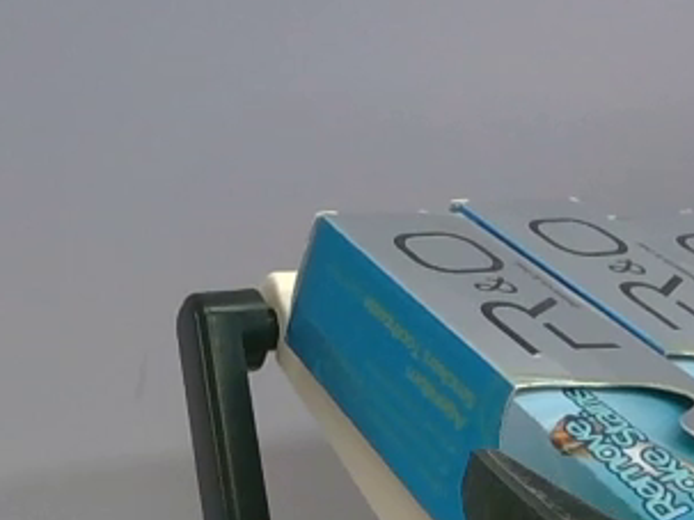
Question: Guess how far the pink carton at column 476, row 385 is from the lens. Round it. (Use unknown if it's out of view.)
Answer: unknown

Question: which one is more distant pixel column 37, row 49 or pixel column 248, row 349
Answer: Pixel column 37, row 49.

